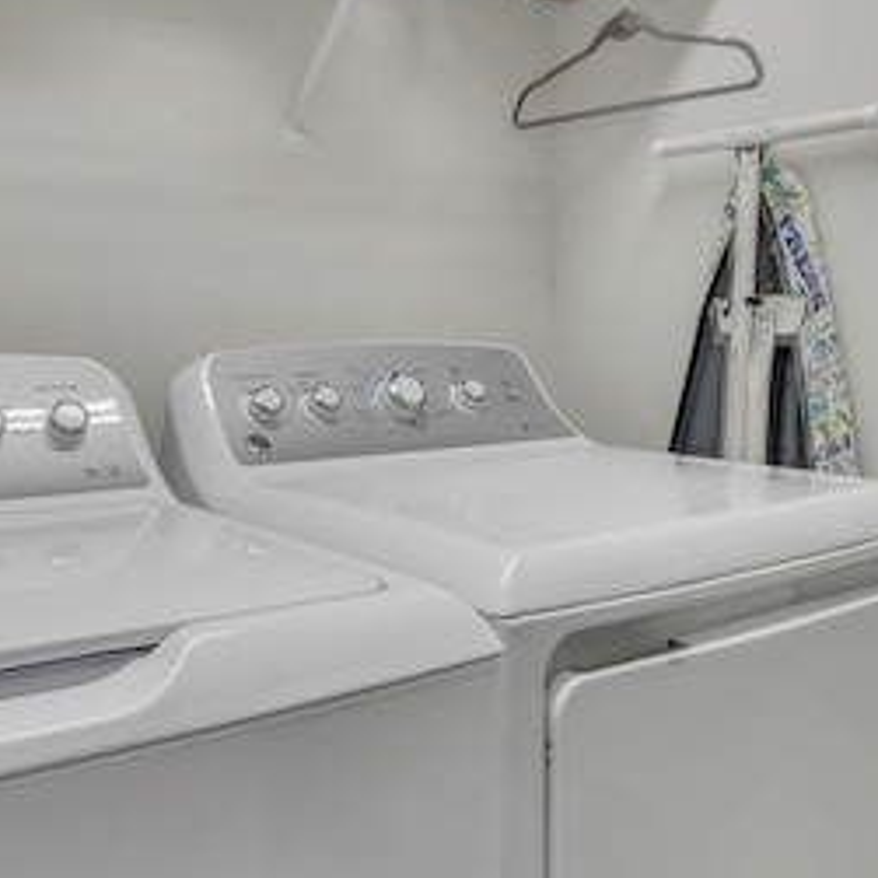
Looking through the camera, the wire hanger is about 1.74 metres away.
